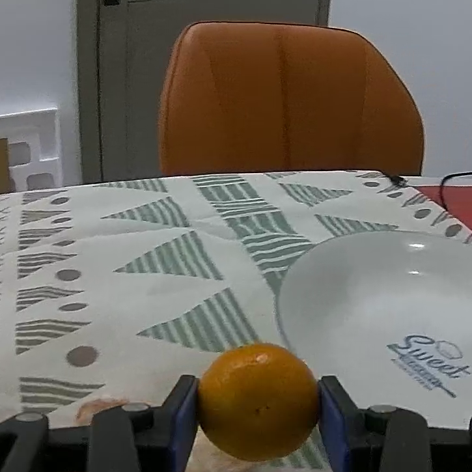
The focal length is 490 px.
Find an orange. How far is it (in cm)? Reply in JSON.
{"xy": [256, 405], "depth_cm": 13.0}
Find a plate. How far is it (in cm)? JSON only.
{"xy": [433, 326], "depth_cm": 31.8}
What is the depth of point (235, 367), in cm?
13.5
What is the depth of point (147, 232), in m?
0.399
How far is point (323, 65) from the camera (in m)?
0.781
